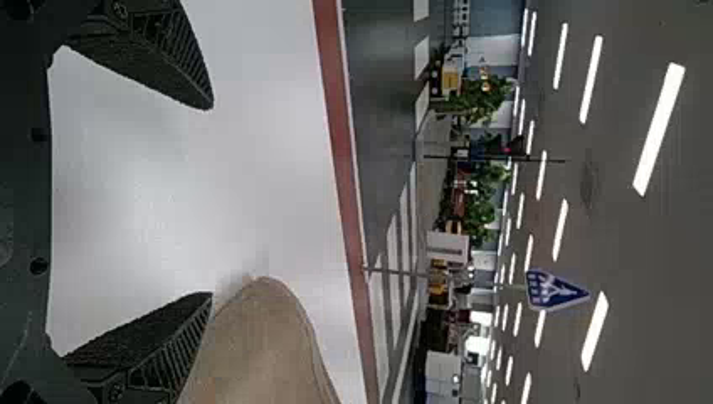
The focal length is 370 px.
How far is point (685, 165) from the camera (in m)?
3.007
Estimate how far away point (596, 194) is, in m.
5.016
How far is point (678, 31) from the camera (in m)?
3.222
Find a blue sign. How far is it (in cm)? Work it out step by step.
Position in the image: (554, 293)
Endpoints: (528, 290), (586, 290)
Apparent size = 586 − 528 = 58 px
Actual size ≈ 46.6 cm
Distance = focal length × actual size ÷ apparent size = 370 × 46.6 ÷ 58 = 297.3 cm
